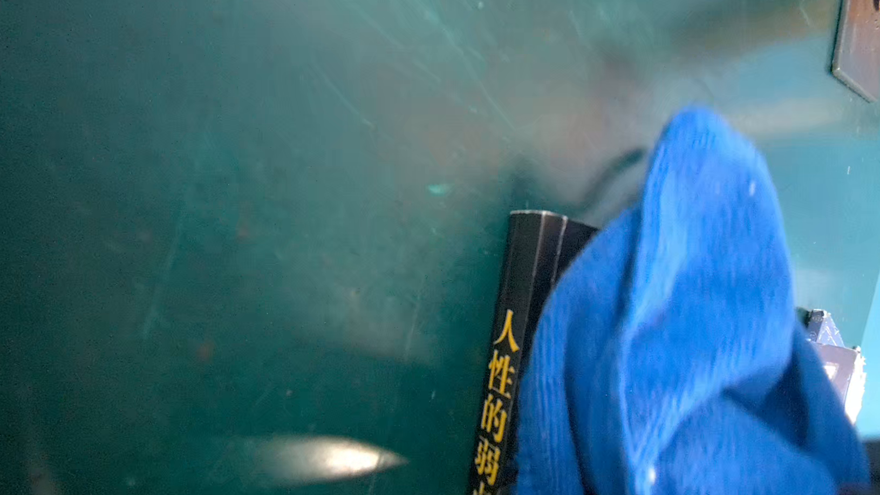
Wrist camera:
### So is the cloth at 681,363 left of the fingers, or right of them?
right

